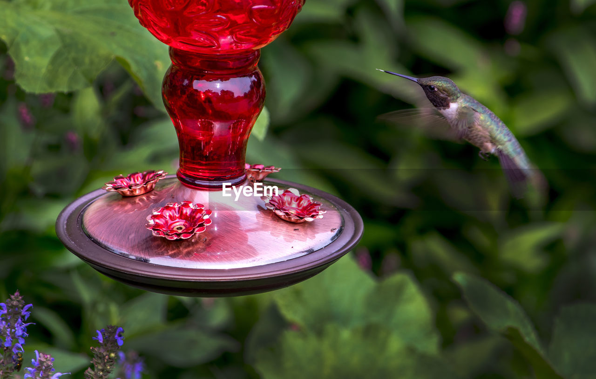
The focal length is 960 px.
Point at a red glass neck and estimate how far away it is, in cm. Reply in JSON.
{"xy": [213, 113], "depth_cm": 49.3}
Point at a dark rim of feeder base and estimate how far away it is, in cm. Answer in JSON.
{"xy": [206, 276], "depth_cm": 43.5}
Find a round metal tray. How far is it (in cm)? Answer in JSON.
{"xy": [216, 260], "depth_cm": 45.0}
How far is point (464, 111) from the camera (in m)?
0.601
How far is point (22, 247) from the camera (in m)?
0.730
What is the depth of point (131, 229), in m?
0.473
